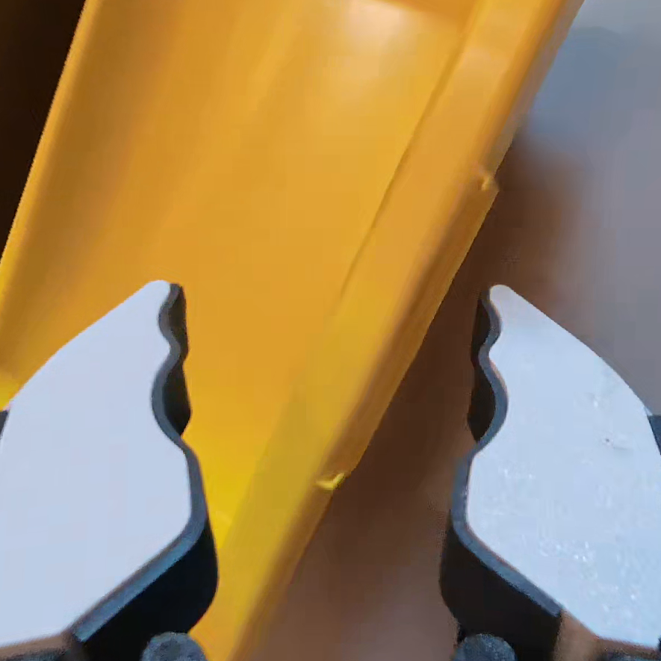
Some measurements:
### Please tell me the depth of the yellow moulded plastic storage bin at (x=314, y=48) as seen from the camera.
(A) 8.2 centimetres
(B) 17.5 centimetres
B

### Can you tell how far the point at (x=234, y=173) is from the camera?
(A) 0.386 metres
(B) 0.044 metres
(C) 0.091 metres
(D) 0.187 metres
D

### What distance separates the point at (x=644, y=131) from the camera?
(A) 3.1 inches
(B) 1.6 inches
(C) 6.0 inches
C

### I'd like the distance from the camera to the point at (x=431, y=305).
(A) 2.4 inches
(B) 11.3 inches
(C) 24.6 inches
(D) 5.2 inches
D

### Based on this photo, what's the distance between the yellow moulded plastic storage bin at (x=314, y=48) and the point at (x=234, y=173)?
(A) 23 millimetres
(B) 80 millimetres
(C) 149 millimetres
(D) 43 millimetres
D

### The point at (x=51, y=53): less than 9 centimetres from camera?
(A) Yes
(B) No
B

